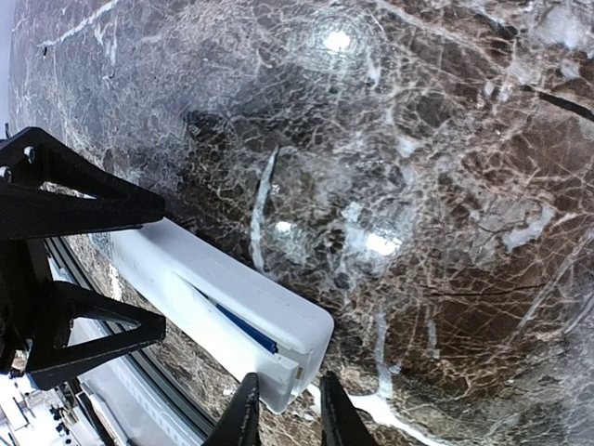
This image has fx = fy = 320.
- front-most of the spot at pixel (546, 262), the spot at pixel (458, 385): spot at pixel (546, 262)
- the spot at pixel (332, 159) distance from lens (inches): 3.5
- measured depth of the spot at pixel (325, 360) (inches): 4.4
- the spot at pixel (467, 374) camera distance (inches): 3.2
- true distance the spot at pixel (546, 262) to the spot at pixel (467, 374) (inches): 1.7
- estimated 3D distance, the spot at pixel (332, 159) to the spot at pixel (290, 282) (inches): 1.8
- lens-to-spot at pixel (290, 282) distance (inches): 4.3
